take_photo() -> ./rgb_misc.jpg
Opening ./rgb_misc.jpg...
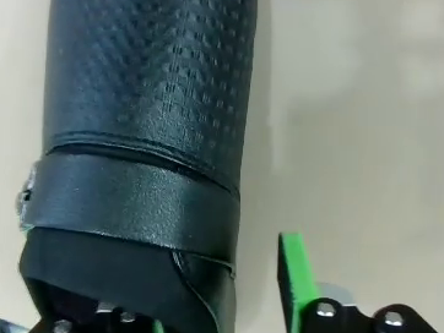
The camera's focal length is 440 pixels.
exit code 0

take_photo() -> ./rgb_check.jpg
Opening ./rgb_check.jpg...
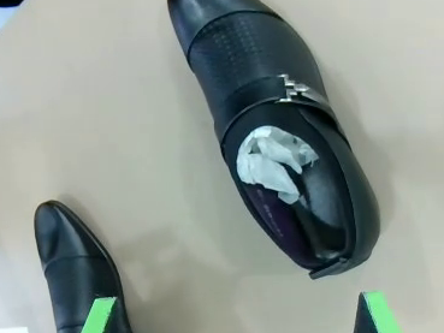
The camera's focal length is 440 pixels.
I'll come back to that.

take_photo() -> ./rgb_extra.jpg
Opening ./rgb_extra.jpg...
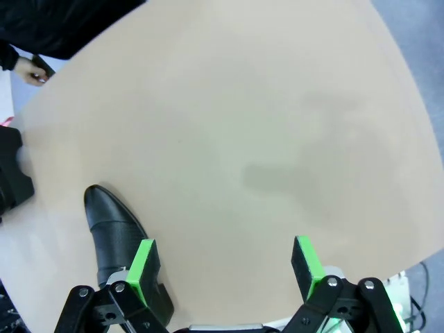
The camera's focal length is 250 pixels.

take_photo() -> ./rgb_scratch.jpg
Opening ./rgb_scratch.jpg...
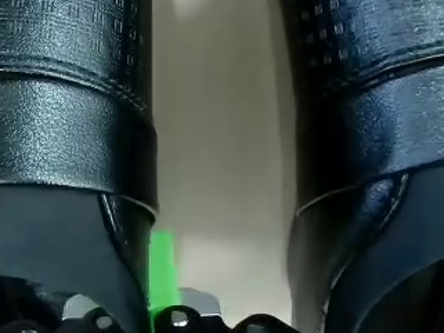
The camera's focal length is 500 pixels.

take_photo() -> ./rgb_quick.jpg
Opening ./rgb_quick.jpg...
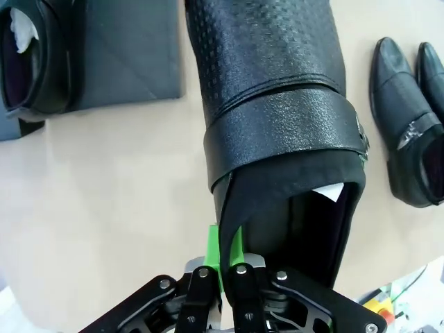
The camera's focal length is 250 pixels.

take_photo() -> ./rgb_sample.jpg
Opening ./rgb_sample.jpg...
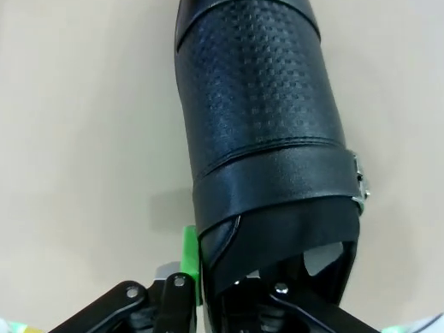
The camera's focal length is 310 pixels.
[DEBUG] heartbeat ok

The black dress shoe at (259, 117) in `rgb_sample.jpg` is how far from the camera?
0.113 meters.
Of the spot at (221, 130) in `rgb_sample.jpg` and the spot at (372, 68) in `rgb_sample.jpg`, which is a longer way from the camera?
The spot at (372, 68) in `rgb_sample.jpg`.
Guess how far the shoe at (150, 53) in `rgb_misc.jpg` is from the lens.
0.129 meters.
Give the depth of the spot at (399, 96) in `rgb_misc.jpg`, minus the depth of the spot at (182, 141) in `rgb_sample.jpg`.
-0.033 meters.
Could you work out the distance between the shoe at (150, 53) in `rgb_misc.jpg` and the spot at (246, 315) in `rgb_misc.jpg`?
0.162 meters.
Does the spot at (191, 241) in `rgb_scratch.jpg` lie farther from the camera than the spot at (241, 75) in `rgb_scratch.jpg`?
Yes.
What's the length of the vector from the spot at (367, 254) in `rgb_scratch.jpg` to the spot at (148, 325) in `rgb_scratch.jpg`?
0.051 meters.
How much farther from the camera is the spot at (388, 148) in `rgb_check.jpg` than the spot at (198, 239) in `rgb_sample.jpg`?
0.211 meters.
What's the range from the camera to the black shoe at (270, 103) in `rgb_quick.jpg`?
0.091 meters.
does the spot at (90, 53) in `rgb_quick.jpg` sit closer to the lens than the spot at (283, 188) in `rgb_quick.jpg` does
No.
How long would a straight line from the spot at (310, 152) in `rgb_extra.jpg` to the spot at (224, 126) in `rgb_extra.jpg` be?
0.126 meters.
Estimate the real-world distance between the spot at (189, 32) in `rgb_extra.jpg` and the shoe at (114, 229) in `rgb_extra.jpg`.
0.333 meters.
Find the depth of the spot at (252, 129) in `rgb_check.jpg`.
0.275 meters.
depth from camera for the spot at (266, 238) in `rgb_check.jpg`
0.385 meters.
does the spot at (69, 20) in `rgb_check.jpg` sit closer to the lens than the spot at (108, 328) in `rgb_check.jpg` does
No.
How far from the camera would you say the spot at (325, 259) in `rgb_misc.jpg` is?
0.215 meters.
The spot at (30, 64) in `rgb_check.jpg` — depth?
0.476 meters.
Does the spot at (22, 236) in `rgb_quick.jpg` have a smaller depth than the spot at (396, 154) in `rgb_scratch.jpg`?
No.
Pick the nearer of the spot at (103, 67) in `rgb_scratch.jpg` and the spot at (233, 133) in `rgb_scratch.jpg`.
The spot at (103, 67) in `rgb_scratch.jpg`.
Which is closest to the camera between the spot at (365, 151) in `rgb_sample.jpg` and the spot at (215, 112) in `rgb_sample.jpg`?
The spot at (215, 112) in `rgb_sample.jpg`.
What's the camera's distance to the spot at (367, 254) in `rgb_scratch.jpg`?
0.111 meters.
